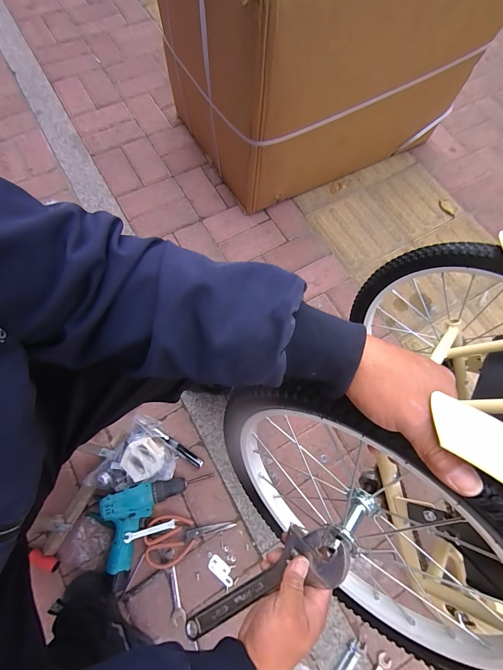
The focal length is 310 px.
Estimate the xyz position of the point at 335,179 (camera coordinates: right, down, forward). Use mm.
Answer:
(263, -488, 983)

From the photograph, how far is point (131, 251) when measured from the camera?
253 millimetres

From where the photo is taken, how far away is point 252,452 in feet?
1.65

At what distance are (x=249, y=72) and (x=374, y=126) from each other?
1.150 feet

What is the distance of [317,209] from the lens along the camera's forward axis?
0.98 meters

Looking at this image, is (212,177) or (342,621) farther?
(212,177)

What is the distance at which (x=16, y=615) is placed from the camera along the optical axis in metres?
0.37

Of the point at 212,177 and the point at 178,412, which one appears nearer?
the point at 178,412

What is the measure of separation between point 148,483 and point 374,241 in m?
0.90

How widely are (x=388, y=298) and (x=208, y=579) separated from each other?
0.84m

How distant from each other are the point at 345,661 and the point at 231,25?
140.1 centimetres

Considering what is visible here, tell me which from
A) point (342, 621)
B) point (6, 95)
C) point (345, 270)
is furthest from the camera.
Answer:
point (6, 95)

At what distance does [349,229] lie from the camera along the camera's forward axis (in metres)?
0.95

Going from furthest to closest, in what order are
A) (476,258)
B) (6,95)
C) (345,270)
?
(6,95) > (345,270) > (476,258)

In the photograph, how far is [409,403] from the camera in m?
0.23

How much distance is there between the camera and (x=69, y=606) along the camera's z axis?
1.966 ft

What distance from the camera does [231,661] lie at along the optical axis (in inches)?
12.80

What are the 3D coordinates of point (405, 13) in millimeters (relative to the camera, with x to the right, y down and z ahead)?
(271, -566, 551)

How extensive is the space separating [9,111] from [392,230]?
4.274 ft

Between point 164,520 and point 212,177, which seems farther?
point 212,177

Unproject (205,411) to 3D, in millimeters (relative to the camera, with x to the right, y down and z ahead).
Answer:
(-118, 195, 803)

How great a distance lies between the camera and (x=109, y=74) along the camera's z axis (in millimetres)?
1106

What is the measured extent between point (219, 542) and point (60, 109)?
1394mm
